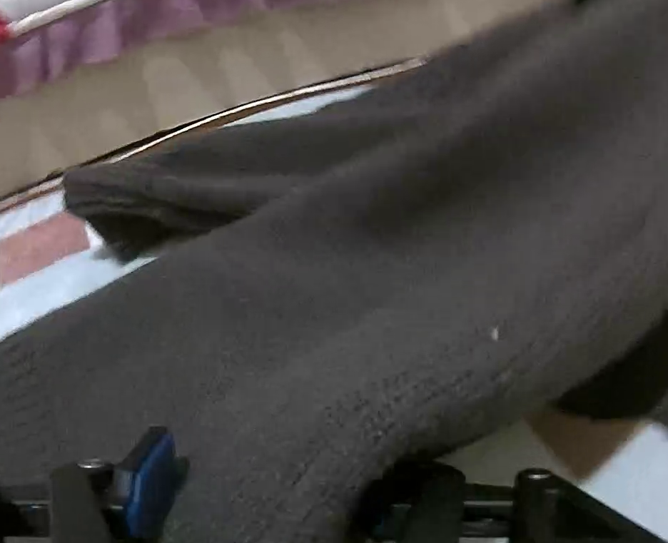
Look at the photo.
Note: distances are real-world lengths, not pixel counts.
Going straight from the spot at (371,27) to the spot at (138,31) covers 21.6 cm.
Measured from the camera, the closer of the spot at (90,243) and the spot at (340,47) is the spot at (90,243).
A straight line from the spot at (340,47) to the spot at (365,47) would be 2.8 cm long.
The camera sees the spot at (56,148) at a depth of 38.8 cm.
The spot at (635,466) and the spot at (56,148) sit about 44.2 cm from each other.
